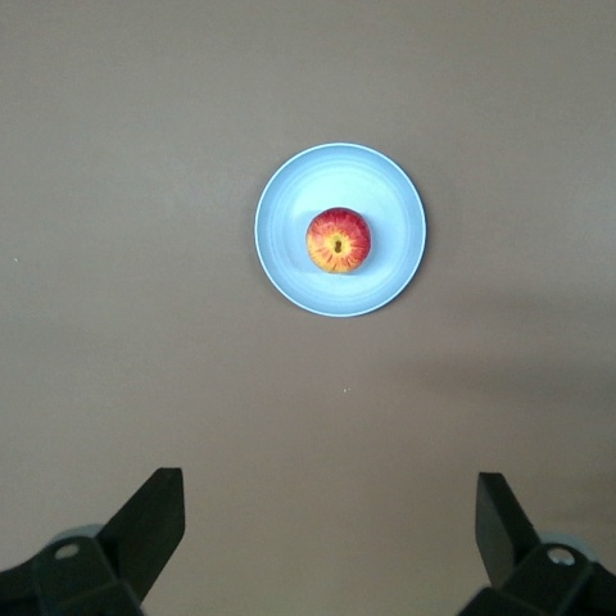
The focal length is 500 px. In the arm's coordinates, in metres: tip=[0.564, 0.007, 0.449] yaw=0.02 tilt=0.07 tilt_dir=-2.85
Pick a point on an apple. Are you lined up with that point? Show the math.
Apple: pixel (339, 243)
Where the gripper would land: (378, 325)
Error right in the image ≈ -0.037 m
Error up in the image ≈ 0.099 m
Image right, in the arm's axes = (cos(yaw), sin(yaw)) = (cos(0.02), sin(0.02)) = (1.000, 0.020)
Image up, in the arm's axes = (-sin(yaw), cos(yaw)) = (-0.020, 1.000)
Move = error right × image right + error up × image up = -0.037 × (1.000, 0.020) + 0.099 × (-0.020, 1.000) = (-0.039, 0.098) m
Target = tip + move = (0.564, 0.007) + (-0.039, 0.098) = (0.525, 0.105) m
Distance to move = √((-0.039)² + 0.098²) = 0.105 m
Lined up (within 0.02 m)? 0.105 ≥ 0.02, so no
